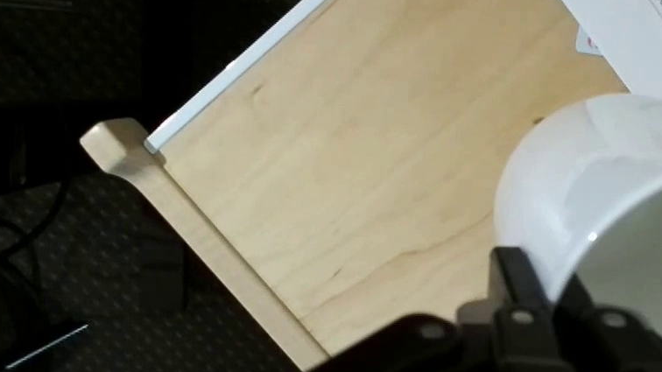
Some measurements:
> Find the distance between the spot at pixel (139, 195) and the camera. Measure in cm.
116.4 cm
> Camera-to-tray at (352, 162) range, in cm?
36.8 cm
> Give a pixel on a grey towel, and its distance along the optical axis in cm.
not in this picture
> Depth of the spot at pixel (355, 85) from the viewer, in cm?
36.1 cm
